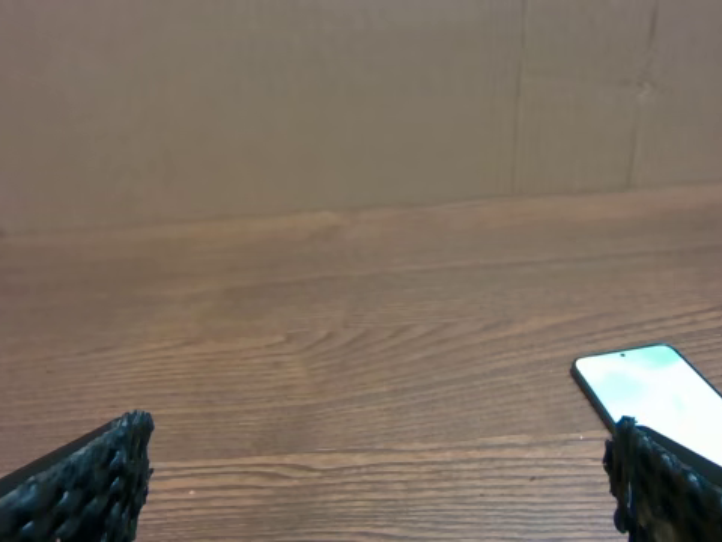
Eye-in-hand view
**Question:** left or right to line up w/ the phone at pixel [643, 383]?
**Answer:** Right, I think.

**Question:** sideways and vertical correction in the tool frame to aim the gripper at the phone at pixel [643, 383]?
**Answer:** It's 6.7 inches to the right and 5.3 inches down in the gripper's frame.

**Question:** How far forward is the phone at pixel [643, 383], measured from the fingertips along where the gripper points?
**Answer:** Something like 7.3 inches.

